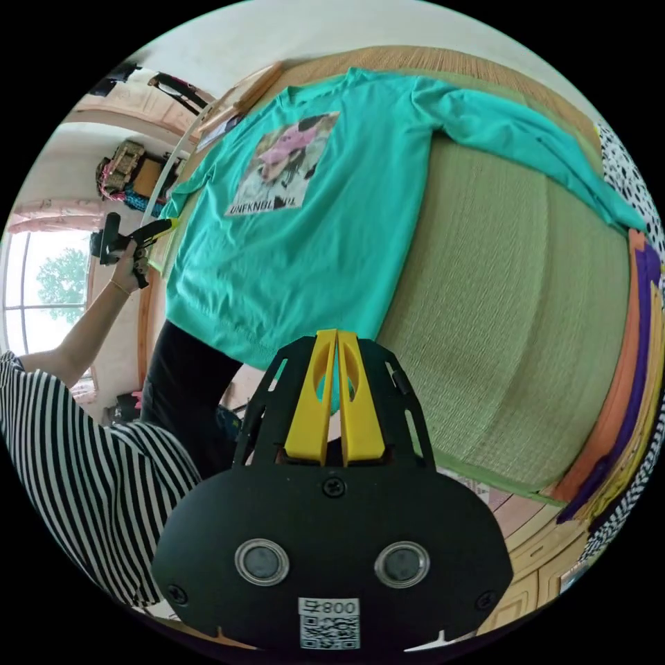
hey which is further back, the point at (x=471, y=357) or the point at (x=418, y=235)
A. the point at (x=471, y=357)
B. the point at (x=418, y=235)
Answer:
B.
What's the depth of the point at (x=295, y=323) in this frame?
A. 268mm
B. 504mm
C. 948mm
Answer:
A.
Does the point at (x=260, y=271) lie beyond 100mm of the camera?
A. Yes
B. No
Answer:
A.
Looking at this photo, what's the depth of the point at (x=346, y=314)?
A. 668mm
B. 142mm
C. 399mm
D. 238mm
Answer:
D.
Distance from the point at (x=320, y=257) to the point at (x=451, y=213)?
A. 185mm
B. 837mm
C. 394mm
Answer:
A.
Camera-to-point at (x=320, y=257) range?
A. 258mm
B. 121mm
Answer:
A.
